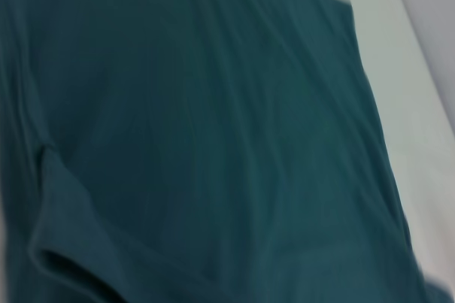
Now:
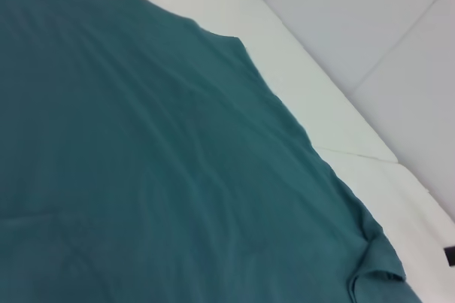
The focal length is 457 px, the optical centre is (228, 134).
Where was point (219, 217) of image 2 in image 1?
[267, 201]
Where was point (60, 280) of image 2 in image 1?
[89, 244]
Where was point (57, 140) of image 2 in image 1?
[124, 76]
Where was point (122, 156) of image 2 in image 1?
[186, 108]
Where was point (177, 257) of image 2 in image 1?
[214, 239]
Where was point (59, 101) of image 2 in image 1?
[137, 29]
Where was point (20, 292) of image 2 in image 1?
[45, 251]
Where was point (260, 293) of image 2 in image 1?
[286, 296]
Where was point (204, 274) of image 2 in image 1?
[235, 263]
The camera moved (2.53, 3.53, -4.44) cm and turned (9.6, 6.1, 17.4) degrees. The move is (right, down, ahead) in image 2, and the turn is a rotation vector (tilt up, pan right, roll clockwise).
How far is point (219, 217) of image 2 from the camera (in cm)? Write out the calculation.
In image 1: (267, 201)
Lens distortion: small
With the camera's turn undone = (267, 201) rotated by (-9.6, -6.1, -17.4) degrees = (250, 272)
Parallax in y = 272 − 217 = 55 px
Pixels from centre = 272 − 134 = 138 px
Depth = (focal length × move down − pixels from centre × move ahead) / parallax = (457 × 3.53 − 138 × (-4.44)) / 55 = (1613.21 − (-612.72)) / 55 = 2225.93 / 55 = 40.5 cm
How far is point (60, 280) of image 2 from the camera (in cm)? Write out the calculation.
In image 1: (89, 244)
Lens distortion: small
With the camera's turn undone = (89, 244) rotated by (-9.6, -6.1, -17.4) degrees = (80, 383)
Parallax in y = 383 − 280 = 103 px
Pixels from centre = 383 − 134 = 249 px
Depth = (focal length × move down − pixels from centre × move ahead) / parallax = (457 × 3.53 − 249 × (-4.44)) / 103 = (1613.21 − (-1105.56)) / 103 = 2718.77 / 103 = 26.4 cm
